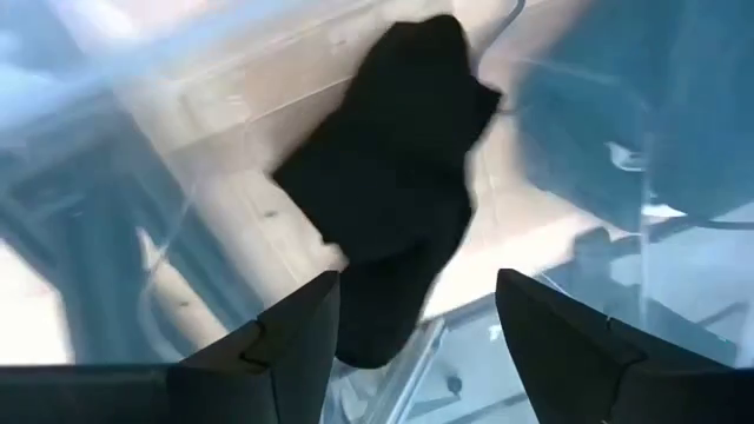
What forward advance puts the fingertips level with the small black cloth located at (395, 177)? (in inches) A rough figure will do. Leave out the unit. 4
